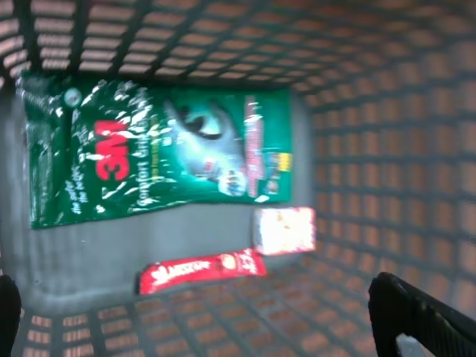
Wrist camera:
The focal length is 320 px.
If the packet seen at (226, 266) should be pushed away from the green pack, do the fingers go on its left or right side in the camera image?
left
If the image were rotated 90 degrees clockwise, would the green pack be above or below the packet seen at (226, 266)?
above
